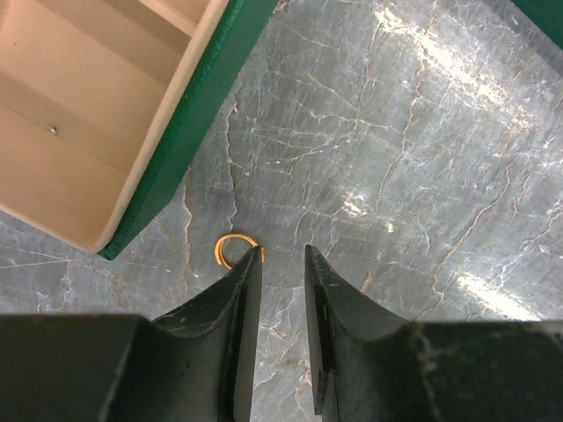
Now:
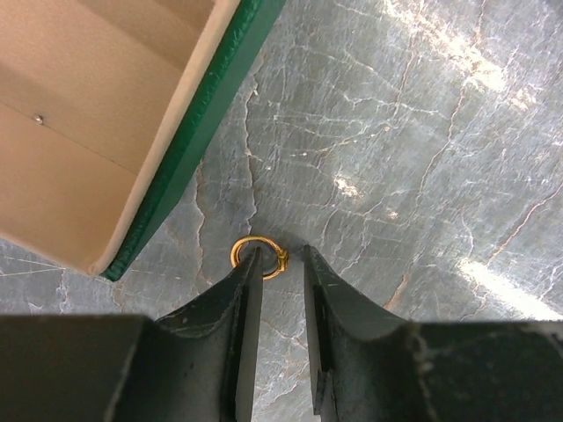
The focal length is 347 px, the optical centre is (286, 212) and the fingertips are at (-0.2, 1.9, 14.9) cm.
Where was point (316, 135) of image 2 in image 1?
[287, 146]
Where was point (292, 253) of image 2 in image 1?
[269, 249]
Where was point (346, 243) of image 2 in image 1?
[316, 241]
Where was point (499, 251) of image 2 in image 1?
[453, 250]
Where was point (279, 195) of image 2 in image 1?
[256, 197]
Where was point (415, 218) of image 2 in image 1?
[376, 219]
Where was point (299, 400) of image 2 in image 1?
[278, 388]
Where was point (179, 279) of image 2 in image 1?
[169, 271]
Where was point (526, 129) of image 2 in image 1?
[469, 143]
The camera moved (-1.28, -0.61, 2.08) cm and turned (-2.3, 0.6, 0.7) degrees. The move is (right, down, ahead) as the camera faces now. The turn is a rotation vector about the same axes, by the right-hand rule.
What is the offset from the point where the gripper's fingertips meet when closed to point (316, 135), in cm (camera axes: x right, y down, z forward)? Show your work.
Same point in image 1: (287, 146)
Lens distortion: small
Without the rotation = (287, 146) rotated by (2.3, -0.6, -0.7) degrees = (282, 131)
Disparity in x = 282 − 316 = -34 px
Pixels from centre = 282 − 286 = -4 px
Depth = (focal length × move right − pixels from centre × move ahead) / disparity = (347 × (-1.28) − (-4) × 2.08) / (-34) = (-444.16 − (-8.32)) / (-34) = -435.84 / (-34) = 12.8 cm
Right of the camera = (x − centre x) × depth / focal length = (316 − 286) × 12.8 / 347 = 1.1 cm
Down from the camera = (y − centre y) × depth / focal length = (135 − 212) × 12.8 / 347 = -2.8 cm
Offset = (right, down, depth) − fingertips = (1.1, -2.8, 12.8) − (-0.2, 1.9, 14.9) = (1.3, -4.7, -2.1) cm
Is that point where the fingertips would close? no
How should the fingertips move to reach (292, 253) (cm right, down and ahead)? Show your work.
Same point in image 1: (269, 249)
Lens distortion: small
Without the rotation = (269, 249) rotated by (2.3, -0.6, -0.7) degrees = (266, 235)
Disparity in x = 266 − 292 = -26 px
Pixels from centre = 266 − 286 = -20 px
Depth = (focal length × move right − pixels from centre × move ahead) / disparity = (347 × (-1.28) − (-20) × 2.08) / (-26) = (-444.16 − (-41.6)) / (-26) = -402.56 / (-26) = 15.5 cm
Right of the camera = (x − centre x) × depth / focal length = (292 − 286) × 15.5 / 347 = 0.3 cm
Down from the camera = (y − centre y) × depth / focal length = (253 − 212) × 15.5 / 347 = 1.8 cm
Offset = (right, down, depth) − fingertips = (0.3, 1.8, 15.5) − (-0.2, 1.9, 14.9) = (0.5, -0.1, 0.6) cm
Is that point where the fingertips would close? yes
